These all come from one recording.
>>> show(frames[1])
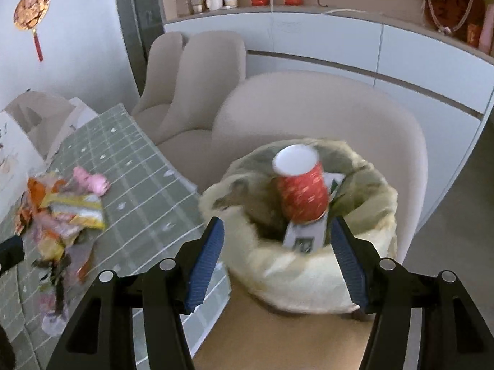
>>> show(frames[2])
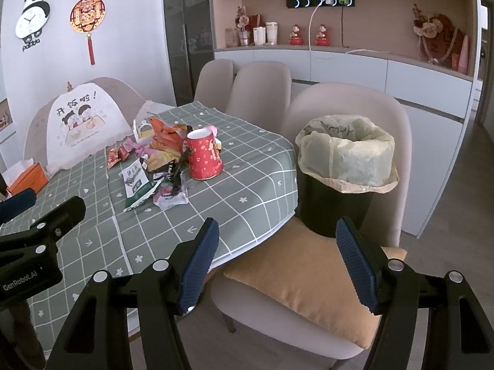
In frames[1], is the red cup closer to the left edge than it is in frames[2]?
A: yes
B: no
B

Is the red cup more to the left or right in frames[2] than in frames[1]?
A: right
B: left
B

